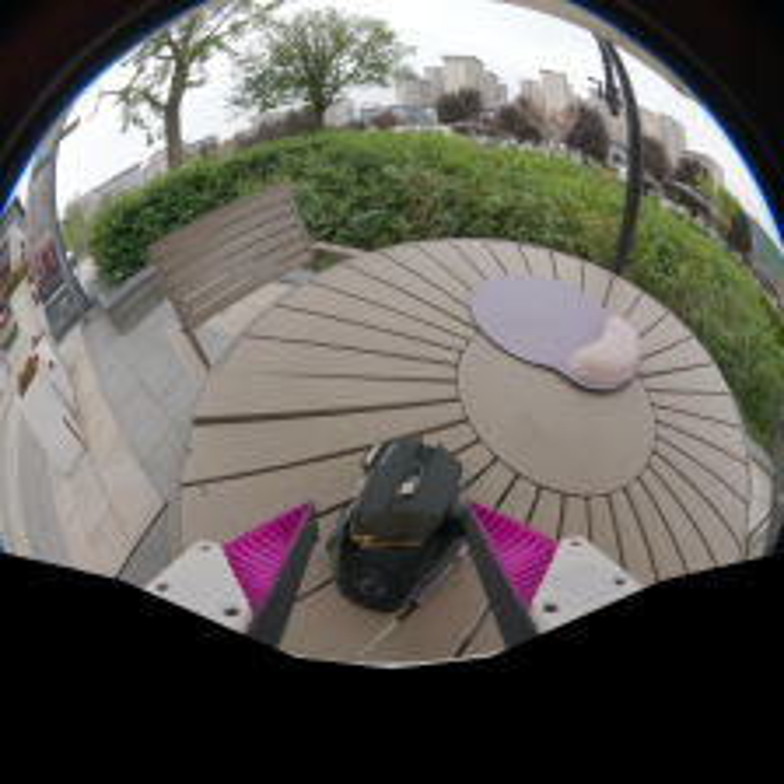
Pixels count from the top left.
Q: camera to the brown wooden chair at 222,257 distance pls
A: 70.7 cm.
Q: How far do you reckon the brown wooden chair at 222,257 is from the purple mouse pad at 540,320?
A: 81.0 cm.
